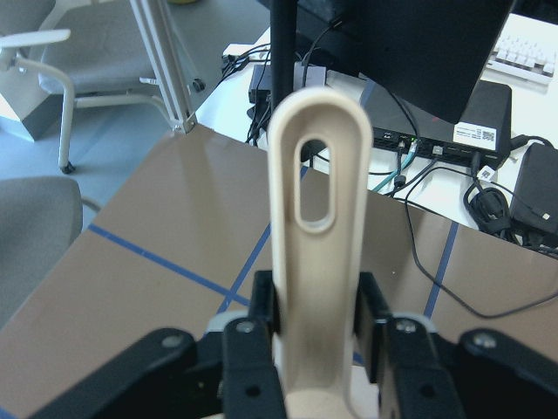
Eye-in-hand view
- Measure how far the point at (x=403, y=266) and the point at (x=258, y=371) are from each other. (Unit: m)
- Somewhere around 0.525 metres.
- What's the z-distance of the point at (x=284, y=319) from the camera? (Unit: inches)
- I'd estimate 5.9 inches.
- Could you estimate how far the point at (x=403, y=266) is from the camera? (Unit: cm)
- Roughly 58.1 centimetres.
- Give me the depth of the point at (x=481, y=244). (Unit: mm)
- 603 millimetres, roughly.
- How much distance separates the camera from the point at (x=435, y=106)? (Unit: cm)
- 61.7 centimetres.
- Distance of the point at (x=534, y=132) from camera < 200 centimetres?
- Yep.
